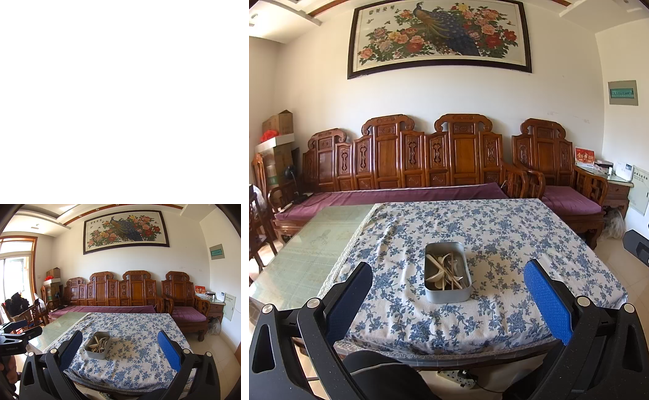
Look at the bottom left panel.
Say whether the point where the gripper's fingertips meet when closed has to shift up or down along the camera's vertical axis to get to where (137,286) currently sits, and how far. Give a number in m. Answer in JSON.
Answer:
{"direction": "up", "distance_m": 0.386}

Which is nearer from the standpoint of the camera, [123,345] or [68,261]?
[123,345]

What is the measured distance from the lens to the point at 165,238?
1.28 metres

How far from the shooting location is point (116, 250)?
1.59m

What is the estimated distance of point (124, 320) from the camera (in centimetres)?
90.6

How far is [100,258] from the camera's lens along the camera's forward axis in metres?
1.70

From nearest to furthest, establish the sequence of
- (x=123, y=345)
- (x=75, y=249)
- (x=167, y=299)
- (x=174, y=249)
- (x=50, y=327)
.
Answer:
(x=123, y=345)
(x=50, y=327)
(x=167, y=299)
(x=174, y=249)
(x=75, y=249)

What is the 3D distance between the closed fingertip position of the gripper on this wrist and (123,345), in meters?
0.48

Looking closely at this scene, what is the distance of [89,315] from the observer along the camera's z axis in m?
1.07

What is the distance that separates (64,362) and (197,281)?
216.4 centimetres

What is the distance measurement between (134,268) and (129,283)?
0.29m

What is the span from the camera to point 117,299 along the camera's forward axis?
172.9cm

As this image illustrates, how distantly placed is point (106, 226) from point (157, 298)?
180.2cm

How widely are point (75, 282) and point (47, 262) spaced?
124.3 centimetres

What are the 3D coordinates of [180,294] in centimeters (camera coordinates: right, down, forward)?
(111.3, -19.9, 144.4)

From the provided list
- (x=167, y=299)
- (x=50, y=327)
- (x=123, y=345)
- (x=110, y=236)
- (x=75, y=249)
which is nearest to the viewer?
(x=123, y=345)

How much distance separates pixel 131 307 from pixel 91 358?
1.24 meters

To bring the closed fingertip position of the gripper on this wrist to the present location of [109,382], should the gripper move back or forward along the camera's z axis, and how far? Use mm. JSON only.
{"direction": "forward", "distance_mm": 194}

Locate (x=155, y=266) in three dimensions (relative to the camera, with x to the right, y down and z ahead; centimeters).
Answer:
(65.5, -72.4, 152.3)

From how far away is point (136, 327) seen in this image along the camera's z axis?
75.0 cm

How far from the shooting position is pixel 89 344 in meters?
0.51

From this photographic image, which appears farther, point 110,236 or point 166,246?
point 110,236

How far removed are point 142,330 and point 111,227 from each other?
198.5 centimetres

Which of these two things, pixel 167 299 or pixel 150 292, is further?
pixel 150 292

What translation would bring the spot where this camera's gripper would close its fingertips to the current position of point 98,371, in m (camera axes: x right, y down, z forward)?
(-0.105, 0.282, 0.230)

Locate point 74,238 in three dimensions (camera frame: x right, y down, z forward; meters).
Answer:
(-1.122, -1.678, 1.652)

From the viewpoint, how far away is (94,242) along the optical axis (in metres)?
1.60
